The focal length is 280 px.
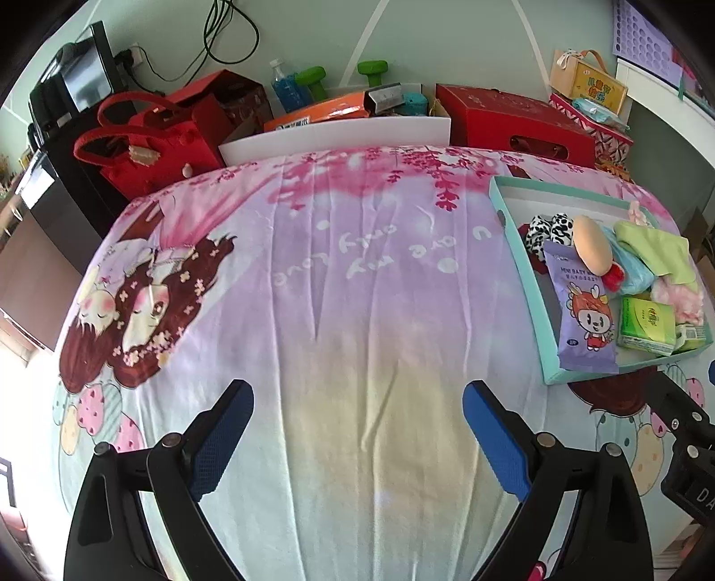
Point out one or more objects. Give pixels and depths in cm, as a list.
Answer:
- bedsheet [340,313]: 21.6 cm

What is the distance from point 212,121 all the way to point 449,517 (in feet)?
2.014

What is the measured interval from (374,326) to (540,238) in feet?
0.547

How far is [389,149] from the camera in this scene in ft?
1.197

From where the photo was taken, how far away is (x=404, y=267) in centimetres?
23.7

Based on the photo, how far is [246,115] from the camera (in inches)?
18.62

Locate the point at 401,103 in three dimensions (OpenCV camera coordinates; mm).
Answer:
(92, -416, 442)

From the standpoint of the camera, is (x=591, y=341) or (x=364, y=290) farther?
(x=364, y=290)

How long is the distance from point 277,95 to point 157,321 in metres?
0.609

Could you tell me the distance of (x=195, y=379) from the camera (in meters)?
0.195

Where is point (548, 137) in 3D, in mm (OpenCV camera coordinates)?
(383, -339, 369)

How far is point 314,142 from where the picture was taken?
39.6 centimetres

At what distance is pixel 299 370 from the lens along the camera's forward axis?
193mm

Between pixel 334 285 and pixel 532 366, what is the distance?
0.574 feet

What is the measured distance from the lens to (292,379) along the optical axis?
18.9 centimetres

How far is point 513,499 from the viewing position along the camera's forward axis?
12.5cm

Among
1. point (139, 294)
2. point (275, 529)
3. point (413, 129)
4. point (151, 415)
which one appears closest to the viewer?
point (275, 529)

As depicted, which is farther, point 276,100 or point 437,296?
point 276,100
